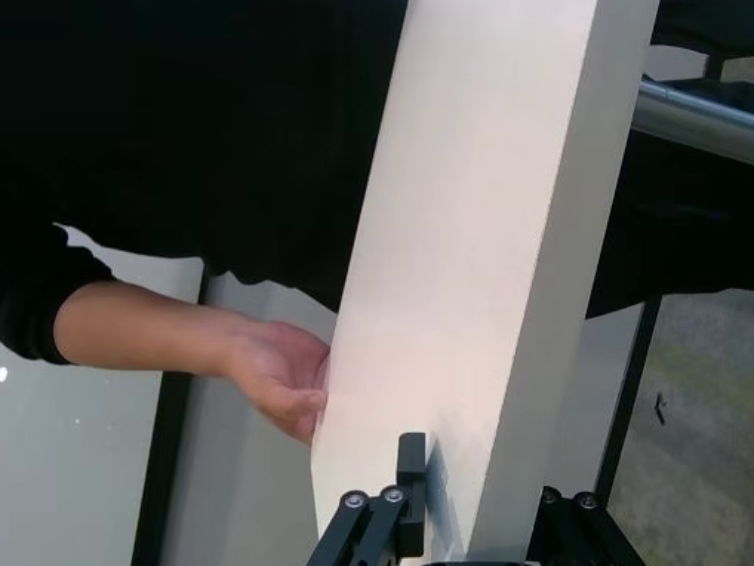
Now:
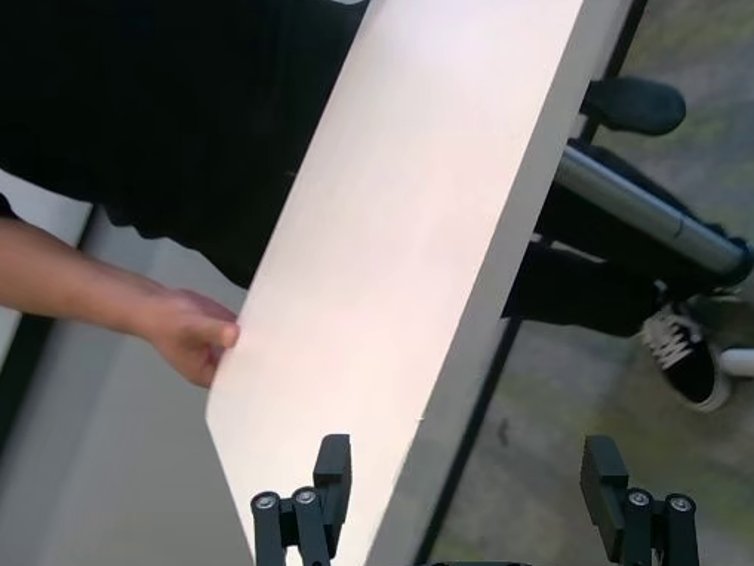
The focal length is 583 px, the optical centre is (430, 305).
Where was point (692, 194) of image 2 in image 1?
out of view
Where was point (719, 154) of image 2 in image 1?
out of view
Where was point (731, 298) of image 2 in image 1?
out of view
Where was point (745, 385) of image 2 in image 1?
out of view
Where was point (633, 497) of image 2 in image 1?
on the gripper
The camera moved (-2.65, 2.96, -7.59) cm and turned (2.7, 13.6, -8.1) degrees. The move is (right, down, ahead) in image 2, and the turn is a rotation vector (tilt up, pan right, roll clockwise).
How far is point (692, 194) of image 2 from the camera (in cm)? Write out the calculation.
In image 1: out of view, so can't triangulate
Depth by eye ≈ 116.2 cm
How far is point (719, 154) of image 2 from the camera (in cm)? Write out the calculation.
In image 1: out of view, so can't triangulate
Depth by eye ≈ 113.6 cm
